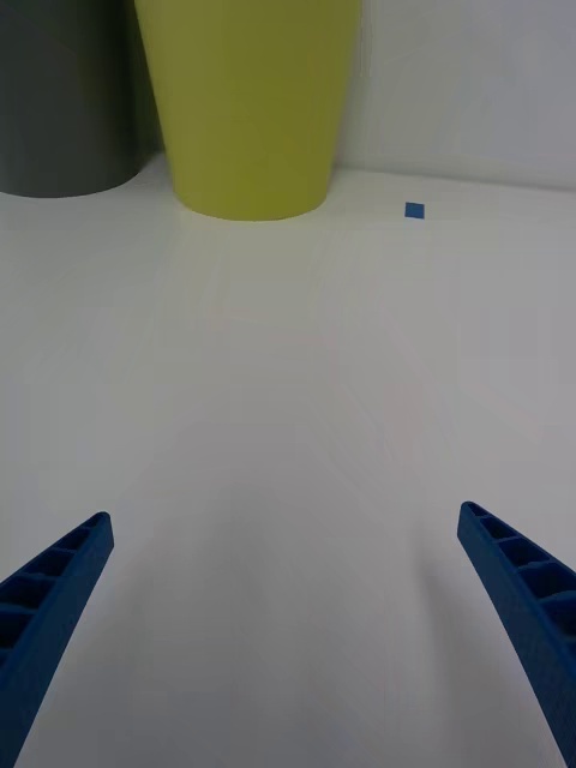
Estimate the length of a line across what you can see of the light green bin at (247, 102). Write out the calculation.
Physical size ~ 16.3 cm
Edges: (157, 110), (342, 110)
Apparent size = 342 - 157 = 185 px
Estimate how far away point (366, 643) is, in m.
0.17
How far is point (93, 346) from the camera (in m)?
0.29
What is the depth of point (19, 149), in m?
0.42
